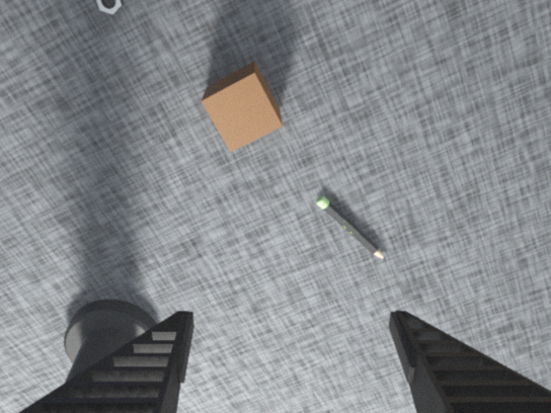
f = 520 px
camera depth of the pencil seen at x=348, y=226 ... 44.9 cm.
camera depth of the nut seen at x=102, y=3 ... 36.6 cm.
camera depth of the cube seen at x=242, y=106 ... 36.5 cm.
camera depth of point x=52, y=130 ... 41.1 cm.
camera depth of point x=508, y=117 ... 41.9 cm.
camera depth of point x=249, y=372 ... 53.1 cm.
